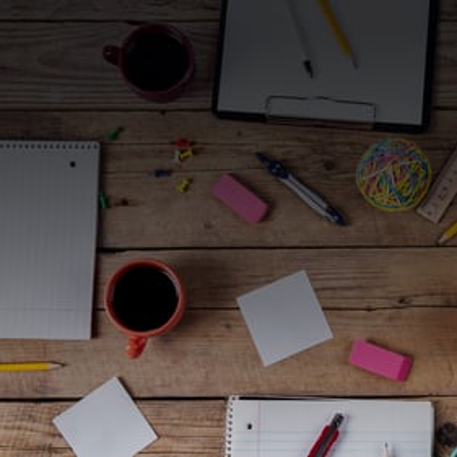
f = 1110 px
Q: At what distance from the camera does the red coffee mug at <143, 301> appear? (in mm) Answer in JSON.
A: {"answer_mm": 1112}
Q: How far does the camera sit from the clipboard metal clip at <321, 111>? (in mm) Answer in JSON.
A: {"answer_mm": 1159}
Q: Distance of the surface at <317, 238> from the lens? (in mm) Answer in JSON.
A: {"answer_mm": 1158}
Q: The red coffee mug at <143, 301> from the clipboard metal clip at <321, 111>, distance? (in mm) Answer in JSON.
A: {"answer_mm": 267}
Q: From the camera, how far is the surface at <8, 147>? (in mm) Answer in JSON.
A: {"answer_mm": 1163}
Q: Depth of the surface at <205, 376> from the viewer? (in mm) Answer in JSON.
A: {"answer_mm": 1145}
Q: Estimate the distance between the camera and the surface at <347, 106>. (in mm) Answer in JSON.
A: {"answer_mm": 1157}
